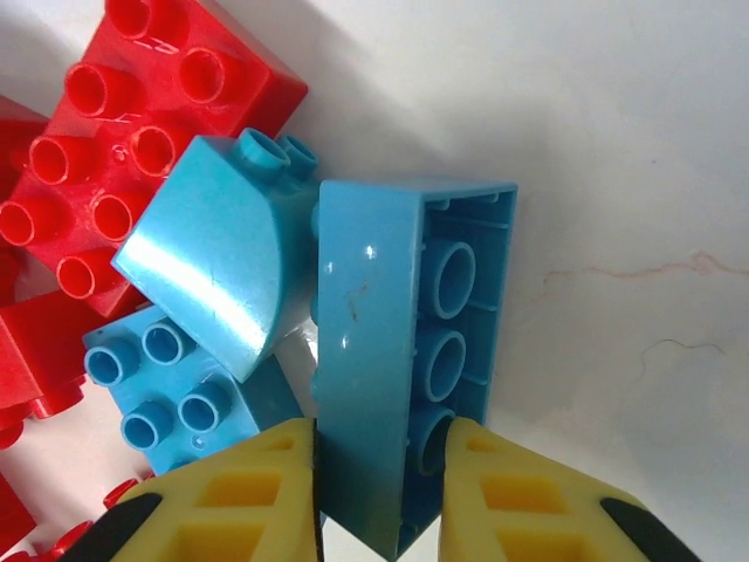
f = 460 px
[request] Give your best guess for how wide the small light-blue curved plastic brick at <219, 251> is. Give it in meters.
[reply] 0.040 m
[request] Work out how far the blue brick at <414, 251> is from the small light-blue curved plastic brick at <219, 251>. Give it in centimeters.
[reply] 3.2 cm
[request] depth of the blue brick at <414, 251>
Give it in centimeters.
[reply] 6.3 cm
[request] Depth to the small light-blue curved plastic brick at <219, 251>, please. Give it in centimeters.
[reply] 7.4 cm
